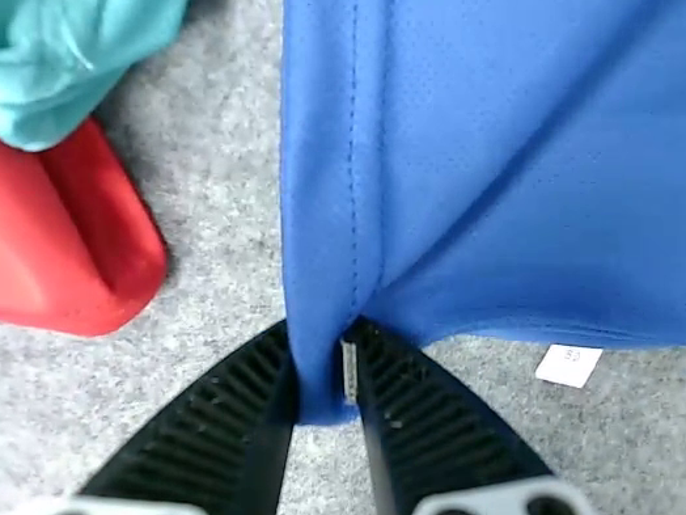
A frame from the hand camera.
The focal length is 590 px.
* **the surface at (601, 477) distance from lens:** 17.5 centimeters
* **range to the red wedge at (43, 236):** 12.3 centimeters
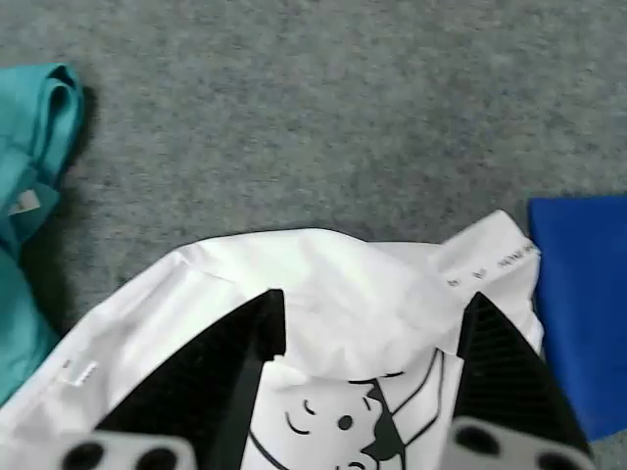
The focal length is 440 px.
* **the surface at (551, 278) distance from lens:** 28.0 centimeters
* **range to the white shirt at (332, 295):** 24.7 centimeters
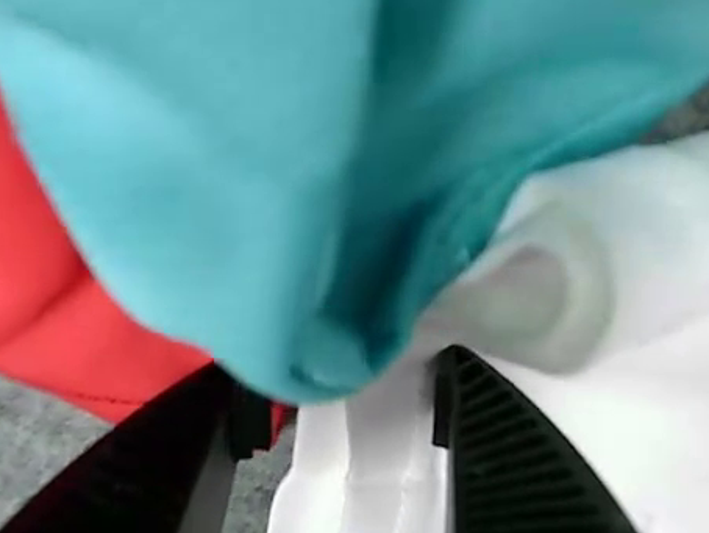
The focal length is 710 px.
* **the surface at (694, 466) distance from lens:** 14.5 centimeters
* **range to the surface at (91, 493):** 8.9 centimeters
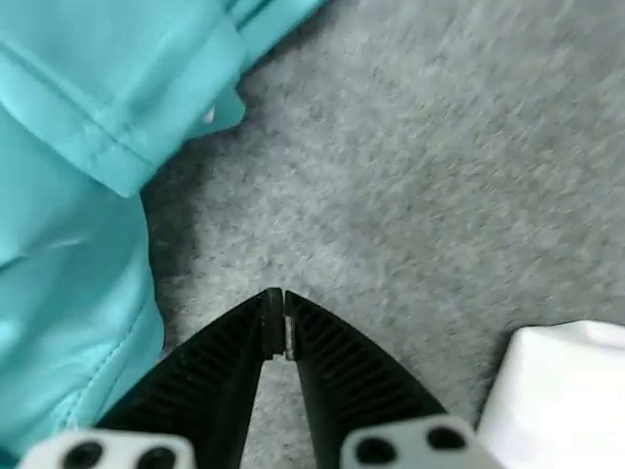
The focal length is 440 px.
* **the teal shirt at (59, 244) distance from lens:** 9.4 centimeters
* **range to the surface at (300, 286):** 16.9 centimeters
